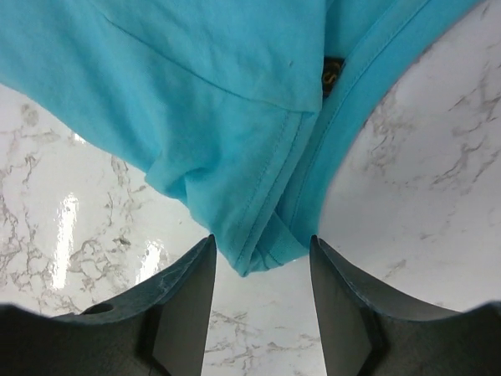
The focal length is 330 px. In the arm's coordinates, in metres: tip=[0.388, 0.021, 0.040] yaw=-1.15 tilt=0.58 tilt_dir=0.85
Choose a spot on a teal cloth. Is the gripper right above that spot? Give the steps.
Teal cloth: at (199, 91)
Going straight down, the gripper lands at: (272, 229)
Offset right in the picture ≈ -0.032 m
Offset up in the picture ≈ 0.067 m
Picture right, in the arm's axes = (cos(yaw), sin(yaw)) = (cos(-1.15), sin(-1.15)) = (0.408, -0.913)
Picture up, in the arm's axes = (-sin(yaw), cos(yaw)) = (0.913, 0.408)
Move = offset right × picture right + offset up × picture up = -0.032 × (0.408, -0.913) + 0.067 × (0.913, 0.408) = (0.048, 0.057) m
Target = tip + move = (0.388, 0.021) + (0.048, 0.057) = (0.436, 0.078) m
Length of the move = √(0.048² + 0.057²) = 0.075 m
Lined up (within 0.02 m)? 0.075 ≥ 0.02, so no
